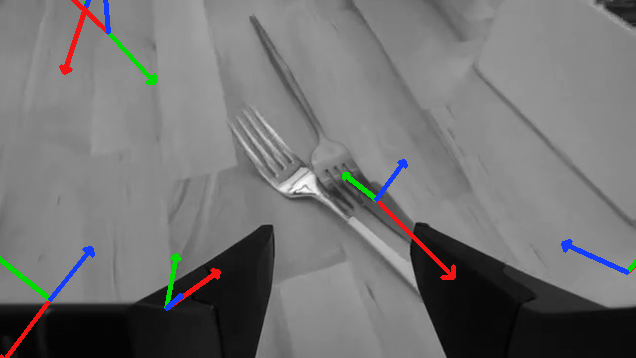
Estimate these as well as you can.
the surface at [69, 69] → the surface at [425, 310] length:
30 cm
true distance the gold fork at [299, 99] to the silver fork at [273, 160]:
6 cm
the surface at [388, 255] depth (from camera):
18 cm
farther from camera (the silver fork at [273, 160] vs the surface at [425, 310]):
the silver fork at [273, 160]
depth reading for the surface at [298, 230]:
19 cm
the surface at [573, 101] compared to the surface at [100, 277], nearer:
the surface at [100, 277]
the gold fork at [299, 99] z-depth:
24 cm
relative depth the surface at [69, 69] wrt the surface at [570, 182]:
4 cm
